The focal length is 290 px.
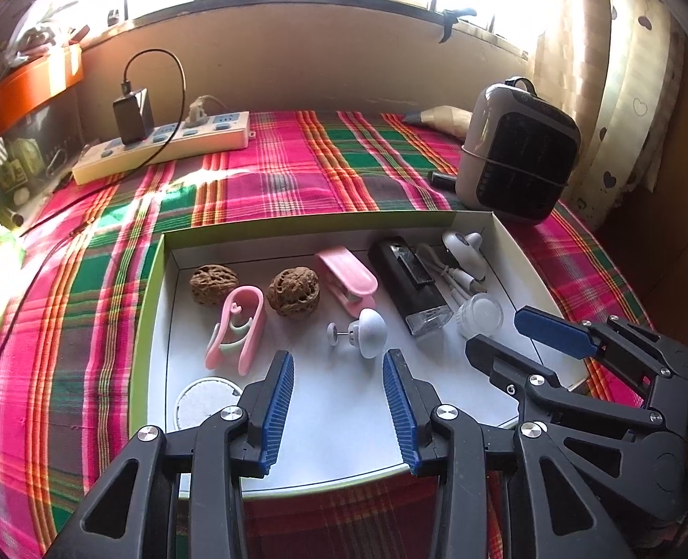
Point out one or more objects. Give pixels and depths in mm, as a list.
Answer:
- tray (517, 256): 183 mm

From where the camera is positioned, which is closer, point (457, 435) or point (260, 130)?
point (457, 435)

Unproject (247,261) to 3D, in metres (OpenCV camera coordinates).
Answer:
(-0.065, -0.012, 0.186)

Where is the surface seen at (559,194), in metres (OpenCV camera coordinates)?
(0.219, -0.086, 0.222)

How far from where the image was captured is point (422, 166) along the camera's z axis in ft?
1.04

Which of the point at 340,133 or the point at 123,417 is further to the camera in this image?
the point at 340,133

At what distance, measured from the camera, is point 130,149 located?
0.25m

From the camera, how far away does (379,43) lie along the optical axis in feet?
1.24

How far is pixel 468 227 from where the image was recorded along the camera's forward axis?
21.0cm

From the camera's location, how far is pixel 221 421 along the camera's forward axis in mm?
71

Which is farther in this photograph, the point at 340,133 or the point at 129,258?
the point at 340,133

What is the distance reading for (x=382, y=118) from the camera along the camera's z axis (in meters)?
0.42

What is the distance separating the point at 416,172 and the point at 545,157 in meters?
0.15

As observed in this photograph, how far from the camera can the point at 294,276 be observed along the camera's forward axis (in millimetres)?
150

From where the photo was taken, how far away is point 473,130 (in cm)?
21.4

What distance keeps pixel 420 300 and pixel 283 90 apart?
457 mm

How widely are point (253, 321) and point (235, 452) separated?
8.4cm

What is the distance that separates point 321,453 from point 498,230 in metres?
0.20
